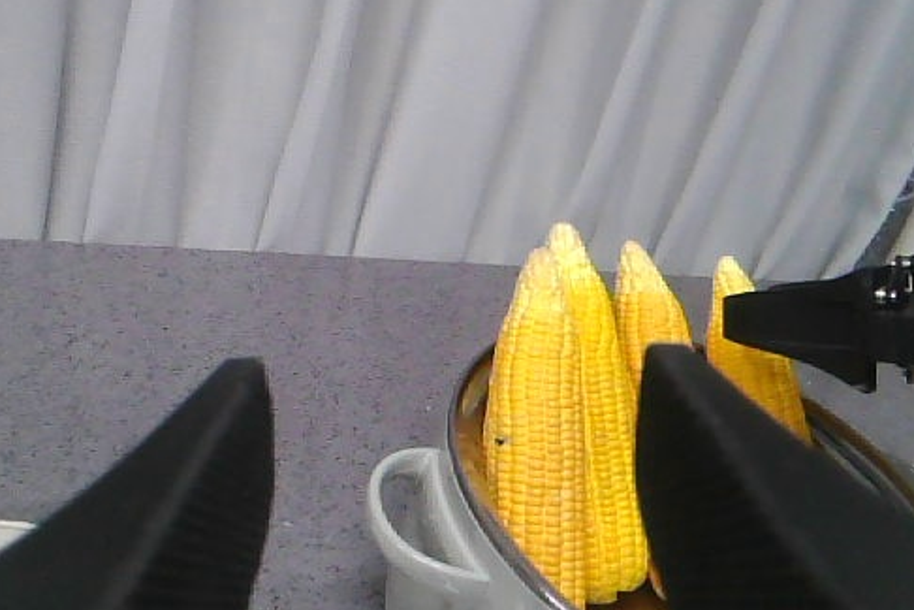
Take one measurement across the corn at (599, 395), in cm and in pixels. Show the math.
Actual size ≈ 16.9 cm
Endpoints: (582, 241), (621, 589)
Size in the image = √((621 − 582)² + (589 − 241)²) = 350 px
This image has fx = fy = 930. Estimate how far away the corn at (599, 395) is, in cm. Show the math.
Distance from the camera = focal length × actual size / size in the image = 930 × 16.9 / 350 = 44.9 cm
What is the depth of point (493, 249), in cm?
86.9
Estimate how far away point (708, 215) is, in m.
0.943
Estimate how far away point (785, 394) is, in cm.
48.3
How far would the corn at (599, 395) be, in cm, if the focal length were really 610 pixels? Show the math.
Distance from the camera = focal length × actual size / size in the image = 610 × 16.9 / 350 = 29.5 cm
